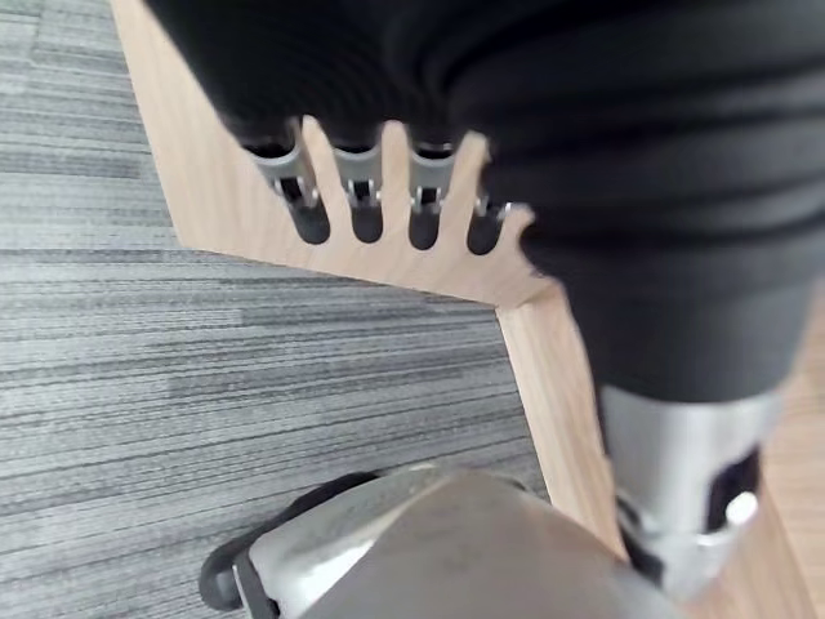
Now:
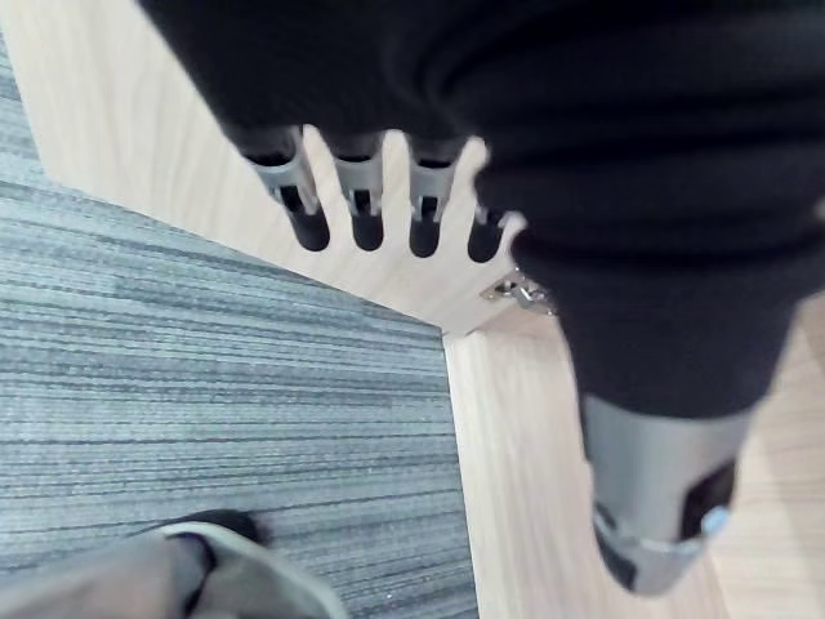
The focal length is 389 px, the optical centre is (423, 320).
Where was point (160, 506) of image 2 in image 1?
[313, 474]
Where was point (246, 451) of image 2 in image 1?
[362, 427]
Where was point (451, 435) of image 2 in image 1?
[515, 392]
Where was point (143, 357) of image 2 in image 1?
[276, 368]
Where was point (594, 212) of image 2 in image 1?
on the gripper
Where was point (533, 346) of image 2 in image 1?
hidden
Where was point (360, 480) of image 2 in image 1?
[448, 438]
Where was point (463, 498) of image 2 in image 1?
[532, 442]
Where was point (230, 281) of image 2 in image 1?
[320, 296]
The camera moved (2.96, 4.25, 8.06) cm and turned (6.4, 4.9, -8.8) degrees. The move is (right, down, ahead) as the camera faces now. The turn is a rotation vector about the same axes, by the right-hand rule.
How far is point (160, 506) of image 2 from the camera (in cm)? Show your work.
Same point in image 1: (313, 474)
Lens distortion: small
With the camera's turn undone = (313, 474) rotated by (-6.4, -4.9, 8.8) degrees = (241, 509)
Shift in x = 241 - 160 = 81 px
Pixels from centre = 241 - 423 = -182 px
Depth = (focal length · move right - pixels from centre · move ahead) / shift = (389 · 2.96 - (-182) · 8.06) / 81 = (1151.44 - (-1466.92)) / 81 = 2618.36 / 81 = 32.3 cm
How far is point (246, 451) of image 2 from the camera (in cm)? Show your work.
Same point in image 1: (362, 427)
Lens distortion: small
With the camera's turn undone = (362, 427) rotated by (-6.4, -4.9, 8.8) degrees = (304, 464)
Shift in x = 304 - 246 = 58 px
Pixels from centre = 304 - 423 = -119 px
Depth = (focal length · move right - pixels from centre · move ahead) / shift = (389 · 2.96 - (-119) · 8.06) / 58 = (1151.44 - (-959.14)) / 58 = 2110.58 / 58 = 36.4 cm
